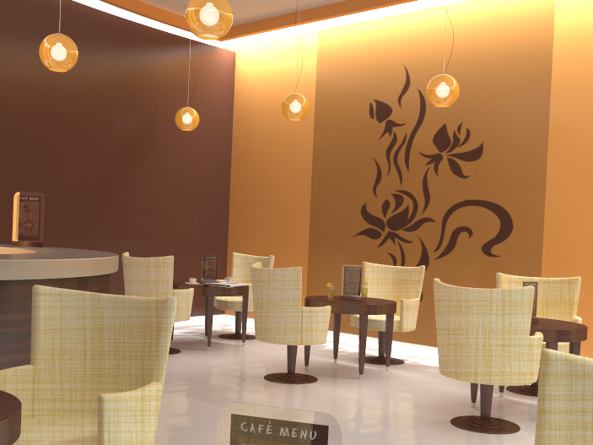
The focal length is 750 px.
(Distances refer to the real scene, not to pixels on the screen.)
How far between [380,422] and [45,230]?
4.72 m

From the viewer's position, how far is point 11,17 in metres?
7.76

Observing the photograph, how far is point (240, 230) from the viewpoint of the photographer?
1041 centimetres

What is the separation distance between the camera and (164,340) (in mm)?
2978

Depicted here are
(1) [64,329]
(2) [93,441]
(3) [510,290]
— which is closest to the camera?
(2) [93,441]

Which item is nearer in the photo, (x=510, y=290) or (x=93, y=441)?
(x=93, y=441)

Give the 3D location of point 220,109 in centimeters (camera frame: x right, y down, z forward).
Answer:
(-105, -156, 1042)

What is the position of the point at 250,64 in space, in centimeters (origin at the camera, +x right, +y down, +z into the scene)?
(-63, -217, 1040)

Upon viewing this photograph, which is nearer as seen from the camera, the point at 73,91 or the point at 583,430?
the point at 583,430

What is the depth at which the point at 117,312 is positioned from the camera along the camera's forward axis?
328 cm

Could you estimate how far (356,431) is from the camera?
4.90 metres

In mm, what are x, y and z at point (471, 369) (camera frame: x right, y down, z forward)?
(1168, 978, 4959)

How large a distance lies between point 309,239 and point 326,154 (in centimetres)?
110

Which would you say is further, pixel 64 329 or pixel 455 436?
pixel 455 436

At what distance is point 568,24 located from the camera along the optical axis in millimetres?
7429

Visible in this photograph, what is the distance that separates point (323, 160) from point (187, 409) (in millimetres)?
4803

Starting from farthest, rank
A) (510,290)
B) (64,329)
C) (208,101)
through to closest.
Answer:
(208,101), (510,290), (64,329)

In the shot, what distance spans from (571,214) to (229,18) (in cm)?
422

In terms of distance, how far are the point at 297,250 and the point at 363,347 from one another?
3111mm

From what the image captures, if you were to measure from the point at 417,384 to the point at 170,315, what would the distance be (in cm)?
409

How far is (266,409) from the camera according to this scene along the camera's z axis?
3.90ft

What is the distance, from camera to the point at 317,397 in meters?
5.90

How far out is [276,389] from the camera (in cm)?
611
